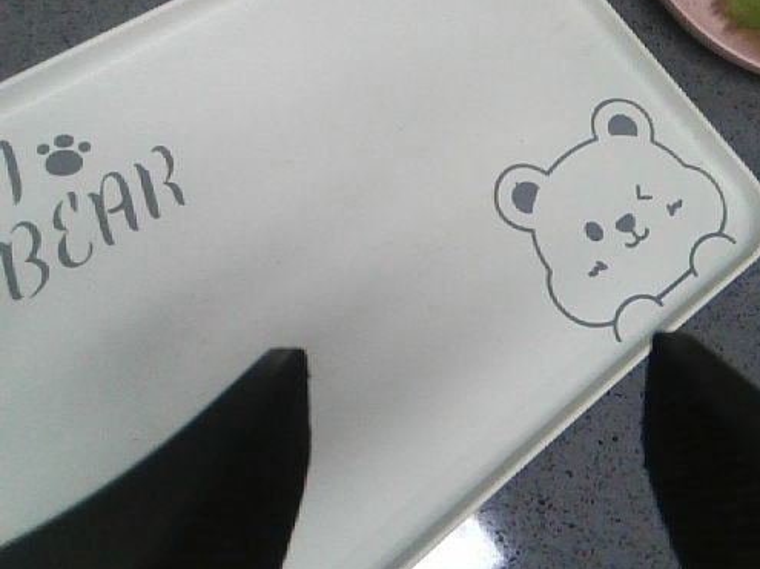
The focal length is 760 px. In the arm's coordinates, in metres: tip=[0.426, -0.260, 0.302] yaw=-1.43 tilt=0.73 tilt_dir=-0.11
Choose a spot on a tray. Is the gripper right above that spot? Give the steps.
Tray: pixel (393, 154)
Spot straight below the gripper: (347, 429)
Offset right in the image: about 0.015 m
Offset up in the image: about 0.128 m
Image right, in the arm's axes = (cos(yaw), sin(yaw)) = (cos(-1.43), sin(-1.43)) = (0.140, -0.990)
Image up, in the arm's axes = (-sin(yaw), cos(yaw)) = (0.990, 0.140)
Move = offset right * image right + offset up * image up = 0.015 * (0.140, -0.990) + 0.128 * (0.990, 0.140) = (0.129, 0.003) m
Target = tip + move = (0.426, -0.260) + (0.129, 0.003) = (0.555, -0.257) m
Length of the move = sqrt(0.129^2 + 0.003^2) = 0.129 m
Lined up (within 0.02 m)? 0.129 >= 0.02, so no
